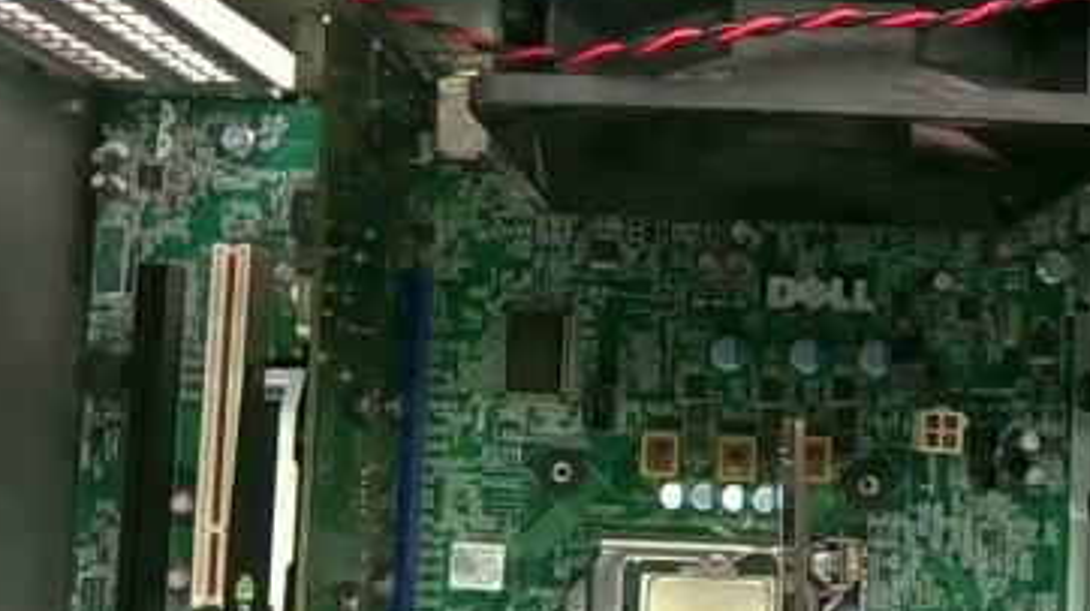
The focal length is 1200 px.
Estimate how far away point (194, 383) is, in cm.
29.1
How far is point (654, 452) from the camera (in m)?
0.289
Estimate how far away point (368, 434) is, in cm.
25.5
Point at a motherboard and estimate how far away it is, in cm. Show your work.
Pixel: (444, 582)
Edge pixels: (76, 536), (1063, 568)
Size in pixels = sqrt((1063 - 76)**2 + (568 - 536)**2) = 988 px
Physical size ~ 24.2 cm
Distance = focal length * physical size / size in pixels = 1200 * 24.2 / 988 = 29.4 cm
